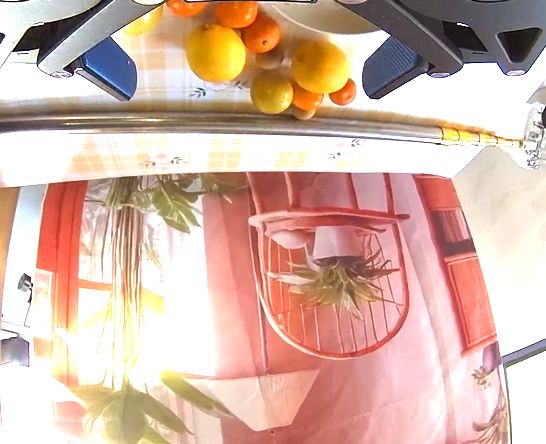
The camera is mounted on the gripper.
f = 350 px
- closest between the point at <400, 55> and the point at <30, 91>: The point at <400, 55>.
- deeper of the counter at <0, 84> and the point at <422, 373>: The point at <422, 373>.
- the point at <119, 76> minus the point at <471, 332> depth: -757 millimeters.
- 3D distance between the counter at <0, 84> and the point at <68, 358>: 535 millimeters.
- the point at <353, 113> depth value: 450 millimeters.
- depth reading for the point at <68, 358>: 580 millimeters.
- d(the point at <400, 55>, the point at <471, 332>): 1012 millimeters.
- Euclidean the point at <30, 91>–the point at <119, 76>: 317 millimeters.
